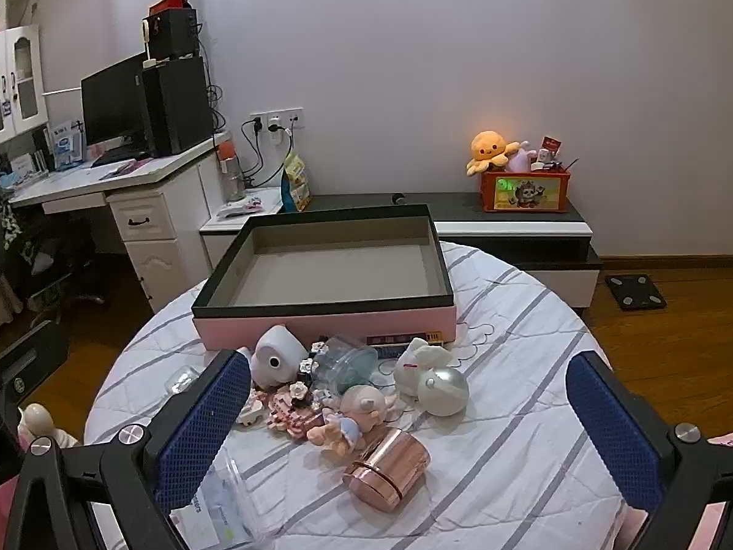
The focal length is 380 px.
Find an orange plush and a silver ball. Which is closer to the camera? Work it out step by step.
Orange plush: at (490, 149), depth ≈ 133.1 cm
Silver ball: at (442, 392), depth ≈ 29.0 cm
Depths: 29.0 < 133.1
Closer: silver ball
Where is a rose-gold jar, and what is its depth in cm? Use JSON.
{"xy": [387, 470], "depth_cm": 22.9}
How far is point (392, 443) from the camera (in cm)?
24.7
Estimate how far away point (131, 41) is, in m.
1.290
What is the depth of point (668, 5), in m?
1.087
